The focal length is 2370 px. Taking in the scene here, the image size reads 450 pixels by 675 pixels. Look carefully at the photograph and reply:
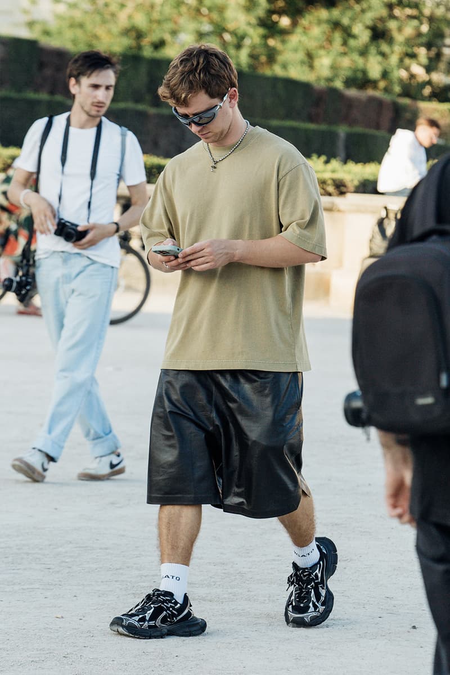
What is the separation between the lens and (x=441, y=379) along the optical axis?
438cm

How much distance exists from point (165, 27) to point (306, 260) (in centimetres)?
5153

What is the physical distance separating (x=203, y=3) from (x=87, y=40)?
400cm

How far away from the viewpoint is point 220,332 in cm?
782

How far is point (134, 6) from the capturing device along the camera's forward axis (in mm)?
59781

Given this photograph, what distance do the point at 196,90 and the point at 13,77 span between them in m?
34.2

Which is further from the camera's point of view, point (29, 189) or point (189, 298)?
point (29, 189)

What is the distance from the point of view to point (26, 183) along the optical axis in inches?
477

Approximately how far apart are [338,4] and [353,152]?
13.4 metres

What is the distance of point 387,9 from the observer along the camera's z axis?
60.9 metres

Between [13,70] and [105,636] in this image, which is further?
[13,70]

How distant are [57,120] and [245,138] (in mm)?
4102

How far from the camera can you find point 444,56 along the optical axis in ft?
217

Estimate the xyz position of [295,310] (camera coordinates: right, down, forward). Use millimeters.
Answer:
(236, -90, 8000)

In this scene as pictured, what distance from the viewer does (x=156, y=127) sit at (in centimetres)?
4028

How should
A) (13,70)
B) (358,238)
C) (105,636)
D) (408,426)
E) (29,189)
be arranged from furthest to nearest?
1. (13,70)
2. (358,238)
3. (29,189)
4. (105,636)
5. (408,426)

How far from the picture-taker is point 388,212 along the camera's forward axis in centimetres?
2305

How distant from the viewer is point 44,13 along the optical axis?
65812 mm

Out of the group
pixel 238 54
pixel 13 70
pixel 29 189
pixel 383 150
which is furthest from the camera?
pixel 238 54

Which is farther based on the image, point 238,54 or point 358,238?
point 238,54

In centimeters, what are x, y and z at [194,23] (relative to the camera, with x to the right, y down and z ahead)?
(-75, -771, 5816)

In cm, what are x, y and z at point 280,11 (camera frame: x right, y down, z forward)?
(142, -828, 6016)

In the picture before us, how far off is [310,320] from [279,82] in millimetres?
22160
